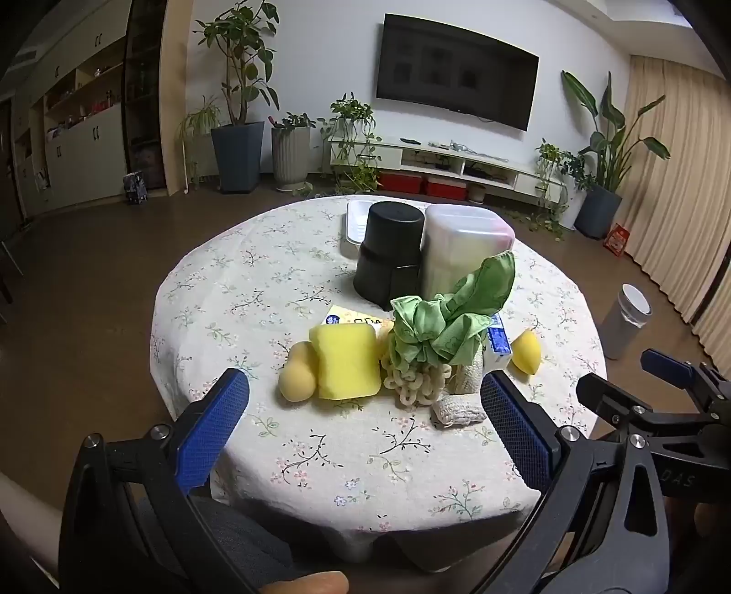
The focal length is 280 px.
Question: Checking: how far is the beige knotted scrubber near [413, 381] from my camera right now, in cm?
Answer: 23.9

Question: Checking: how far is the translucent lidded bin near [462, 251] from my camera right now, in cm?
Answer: 30.3

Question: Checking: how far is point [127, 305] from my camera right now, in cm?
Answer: 94.4

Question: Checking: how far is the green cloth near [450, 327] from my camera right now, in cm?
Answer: 21.5

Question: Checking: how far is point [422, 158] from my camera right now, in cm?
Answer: 210.6

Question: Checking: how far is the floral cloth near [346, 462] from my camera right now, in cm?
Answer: 20.1

